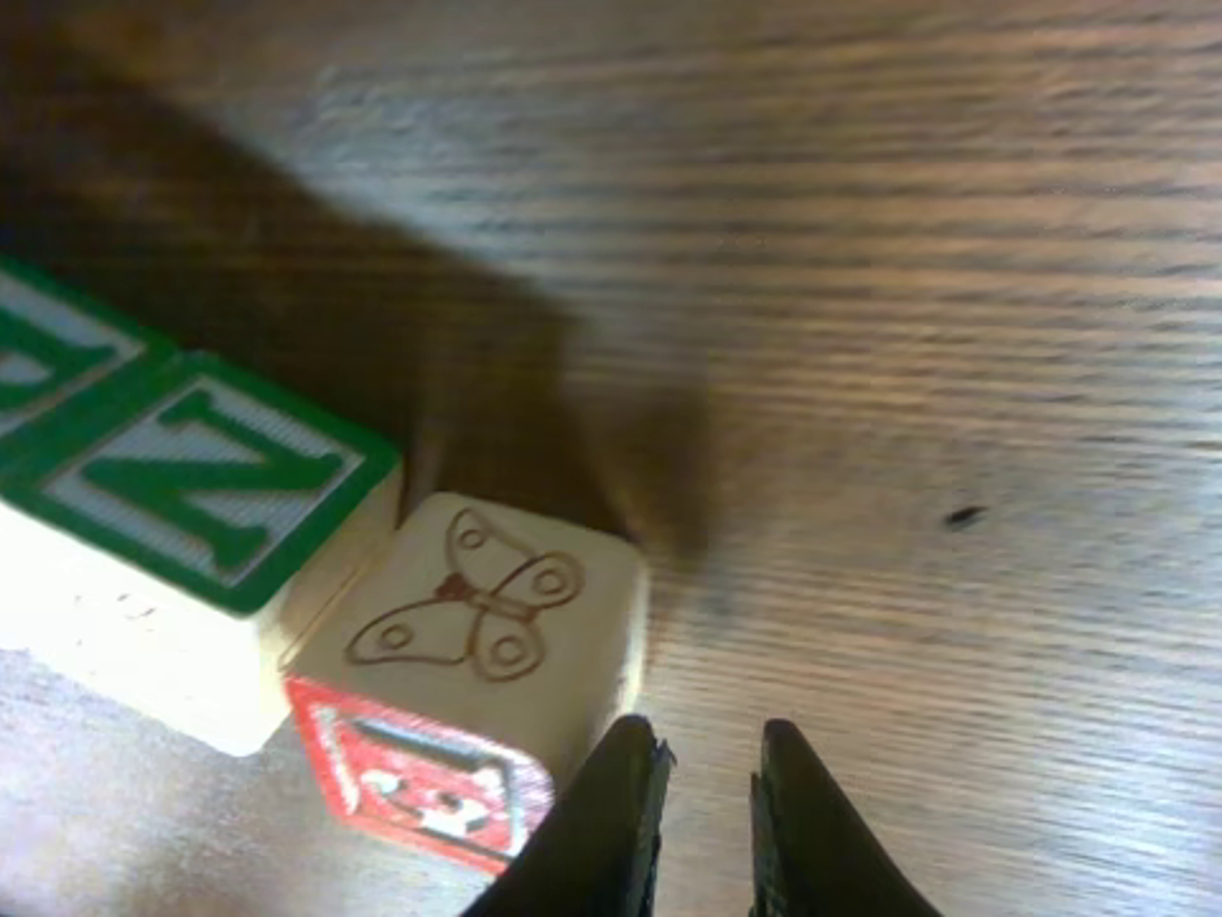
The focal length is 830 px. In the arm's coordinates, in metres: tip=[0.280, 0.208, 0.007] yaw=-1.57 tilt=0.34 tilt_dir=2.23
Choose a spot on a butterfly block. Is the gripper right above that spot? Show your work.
Butterfly block: at (462, 676)
Spot straight below the gripper: (734, 650)
Gap right in the picture ≈ -0.023 m
Gap up in the picture ≈ 0.017 m, after correcting for the viewing angle (in raw pixels, the point is below the landing spot)
Picture right, in the arm's axes = (cos(yaw), sin(yaw)) = (cos(-1.57), sin(-1.57)) = (0.001, -1.000)
Picture up, in the arm's axes = (-sin(yaw), cos(yaw)) = (1.000, 0.001)
Move = gap right × picture right + gap up × picture up = -0.023 × (0.001, -1.000) + 0.017 × (1.000, 0.001) = (0.017, 0.023) m
New position = tip + move = (0.280, 0.208) + (0.017, 0.023) = (0.297, 0.231) m
Distance to move = √(0.017² + 0.023²) = 0.029 m
Lined up (within 0.02 m)? 0.029 ≥ 0.02, so no
